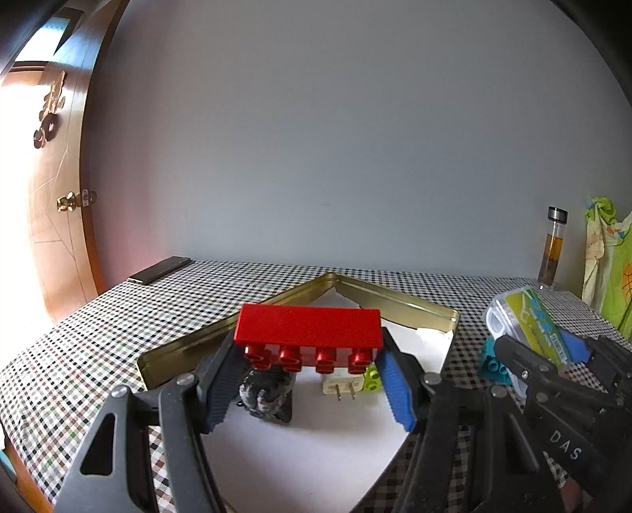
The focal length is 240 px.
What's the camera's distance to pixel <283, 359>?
approximately 9.0 centimetres
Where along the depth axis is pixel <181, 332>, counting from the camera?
approximately 27.2 centimetres
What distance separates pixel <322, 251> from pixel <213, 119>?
approximately 40.7 centimetres
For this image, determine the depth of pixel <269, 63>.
approximately 38.8 centimetres
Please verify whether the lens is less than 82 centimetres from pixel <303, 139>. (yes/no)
yes
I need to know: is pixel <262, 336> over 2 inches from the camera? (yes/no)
yes
